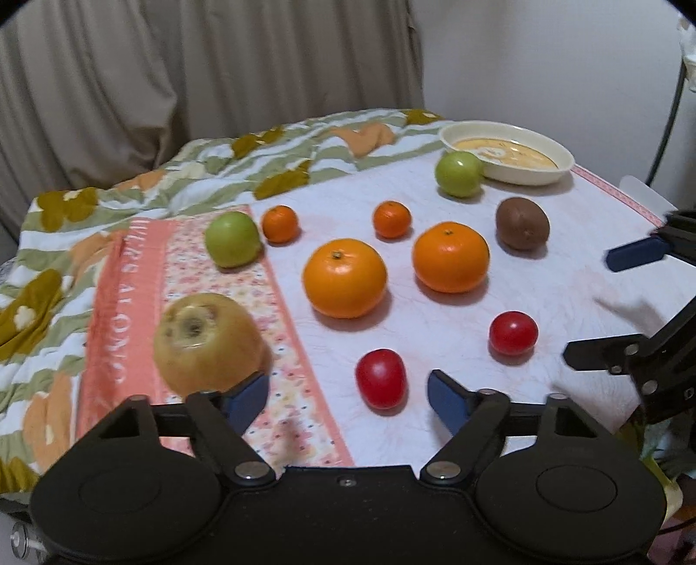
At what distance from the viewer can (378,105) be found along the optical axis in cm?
142.4

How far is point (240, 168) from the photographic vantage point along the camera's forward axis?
912 millimetres

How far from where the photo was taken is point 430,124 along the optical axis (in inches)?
39.87

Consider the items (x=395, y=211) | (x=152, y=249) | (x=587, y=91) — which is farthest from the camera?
(x=587, y=91)

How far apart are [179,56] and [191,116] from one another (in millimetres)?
290

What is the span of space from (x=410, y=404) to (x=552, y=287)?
15.9cm

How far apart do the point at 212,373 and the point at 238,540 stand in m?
0.138

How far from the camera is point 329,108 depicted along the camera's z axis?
1.343 metres

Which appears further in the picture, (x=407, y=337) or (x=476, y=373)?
(x=407, y=337)

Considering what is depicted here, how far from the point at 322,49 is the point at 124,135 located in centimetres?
92.1

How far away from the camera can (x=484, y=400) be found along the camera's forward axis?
9.7 centimetres

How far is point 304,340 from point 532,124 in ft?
3.629

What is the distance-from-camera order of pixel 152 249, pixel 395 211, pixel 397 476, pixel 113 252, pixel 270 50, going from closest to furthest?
pixel 397 476 → pixel 395 211 → pixel 113 252 → pixel 152 249 → pixel 270 50

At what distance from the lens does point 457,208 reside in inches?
12.60

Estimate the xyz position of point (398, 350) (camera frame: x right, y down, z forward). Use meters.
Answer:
(0.033, 0.031, 0.212)

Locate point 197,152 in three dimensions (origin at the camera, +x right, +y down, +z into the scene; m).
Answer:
(-0.568, -0.568, 1.037)

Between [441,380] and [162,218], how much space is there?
35.20 inches

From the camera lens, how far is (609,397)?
15.8cm

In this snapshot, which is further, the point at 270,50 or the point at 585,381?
the point at 270,50

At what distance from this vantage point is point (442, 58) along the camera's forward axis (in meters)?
1.045

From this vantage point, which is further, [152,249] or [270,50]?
[270,50]

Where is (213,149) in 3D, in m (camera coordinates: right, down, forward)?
(-0.487, -0.558, 1.011)

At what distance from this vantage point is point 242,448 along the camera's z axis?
0.230 feet
